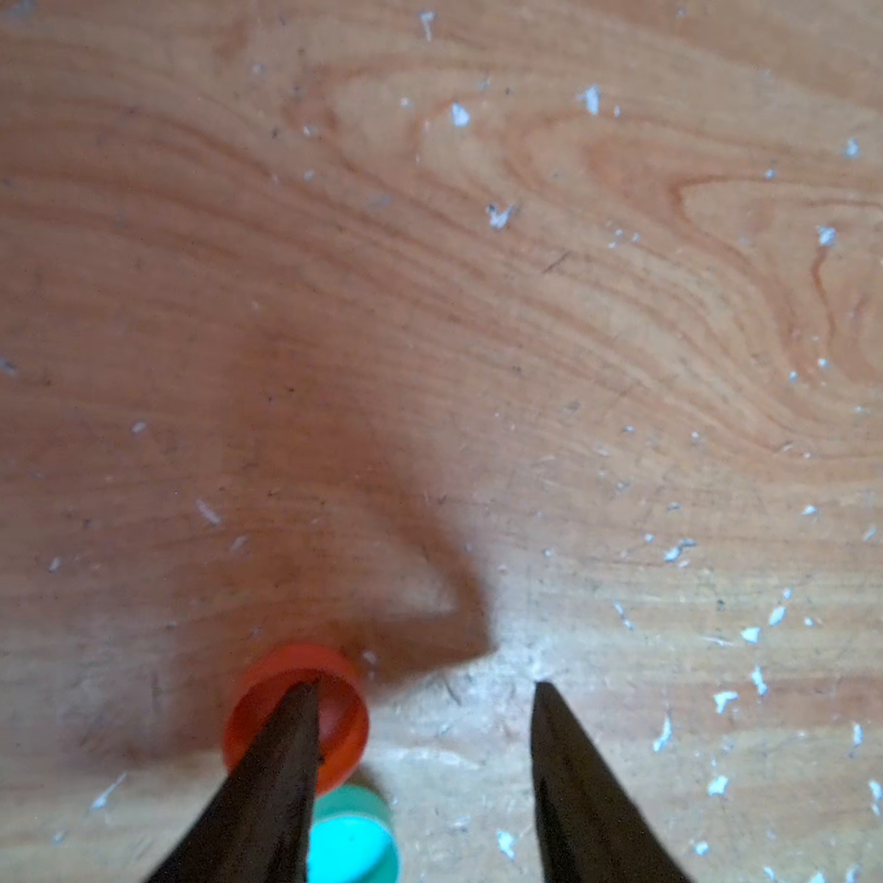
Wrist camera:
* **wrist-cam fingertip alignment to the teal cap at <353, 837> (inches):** 1 to the left, 1 down
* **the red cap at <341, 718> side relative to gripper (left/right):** left
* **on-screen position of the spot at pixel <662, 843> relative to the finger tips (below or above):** below
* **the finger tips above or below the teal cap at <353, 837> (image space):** above
